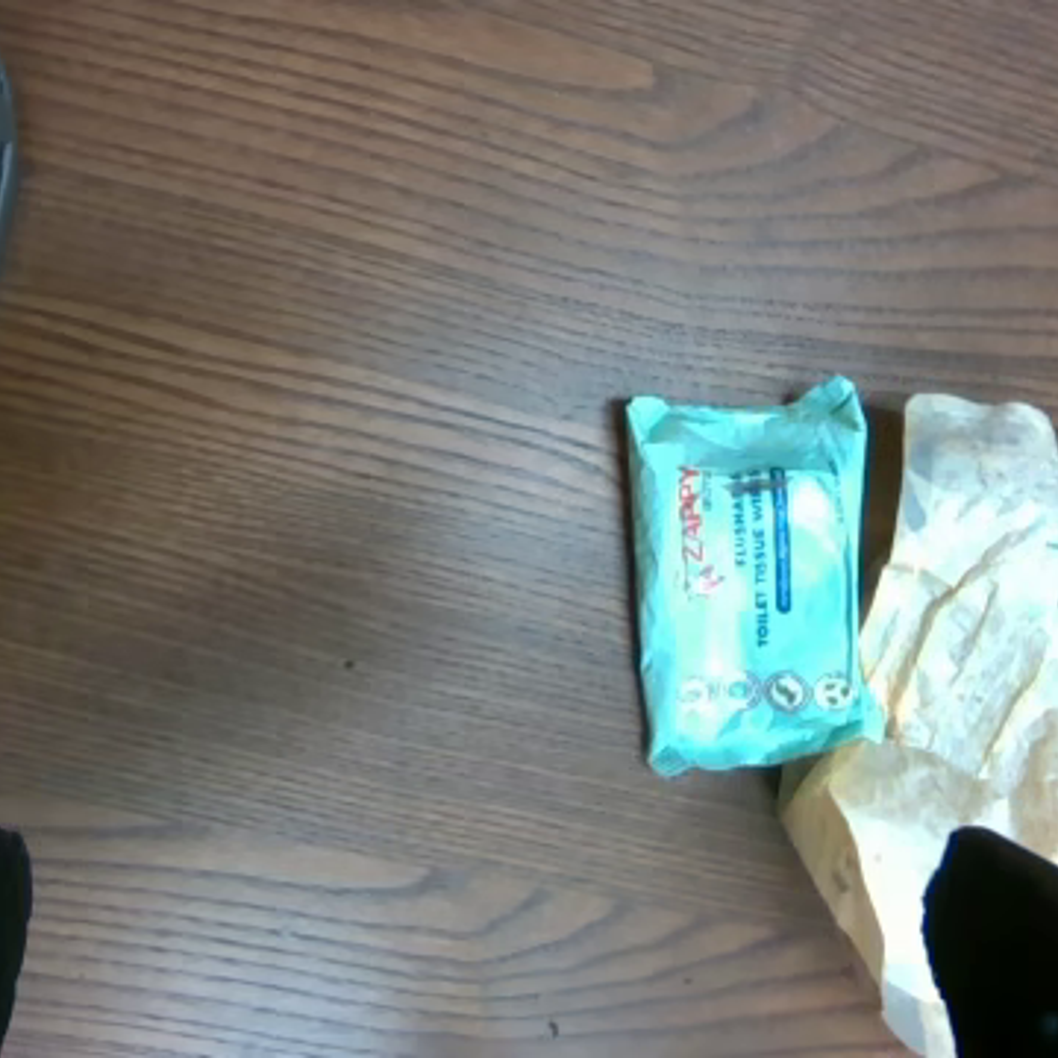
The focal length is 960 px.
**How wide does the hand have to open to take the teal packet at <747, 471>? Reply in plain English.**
Edge to edge, the teal packet at <747, 471> spans 0.069 m.

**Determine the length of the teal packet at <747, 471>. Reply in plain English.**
In the real world, the longest dimension of the teal packet at <747, 471> is about 0.118 m.

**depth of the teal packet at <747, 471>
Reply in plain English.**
The range from the camera to the teal packet at <747, 471> is 0.306 m.

